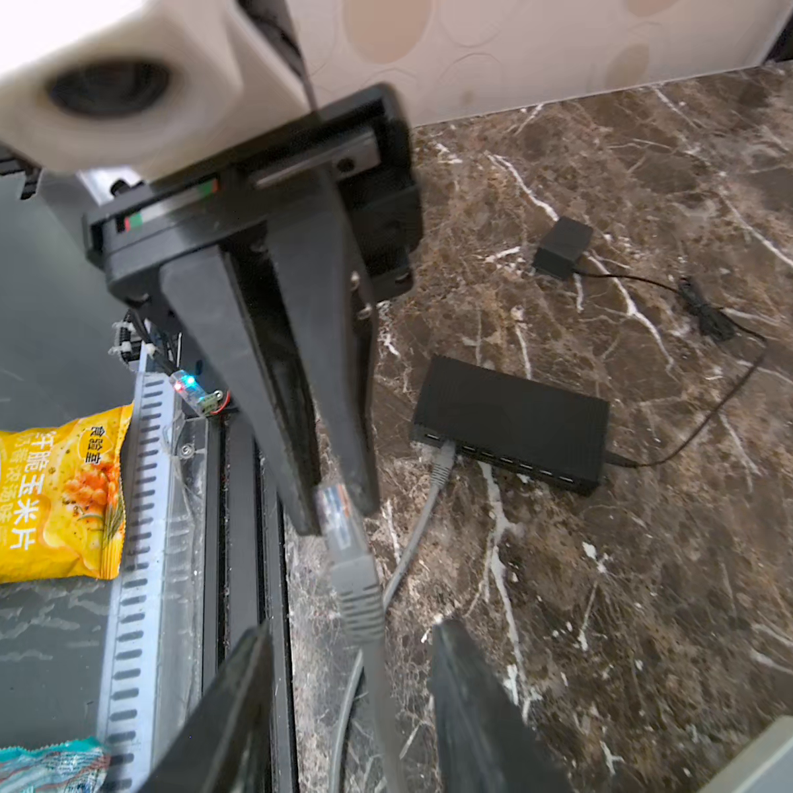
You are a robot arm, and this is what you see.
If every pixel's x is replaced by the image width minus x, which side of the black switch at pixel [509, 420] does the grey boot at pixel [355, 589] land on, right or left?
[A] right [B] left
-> [A]
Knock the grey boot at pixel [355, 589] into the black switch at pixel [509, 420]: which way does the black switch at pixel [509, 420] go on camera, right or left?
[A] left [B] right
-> [B]
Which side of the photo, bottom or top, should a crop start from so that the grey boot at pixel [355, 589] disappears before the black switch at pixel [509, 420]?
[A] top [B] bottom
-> [B]
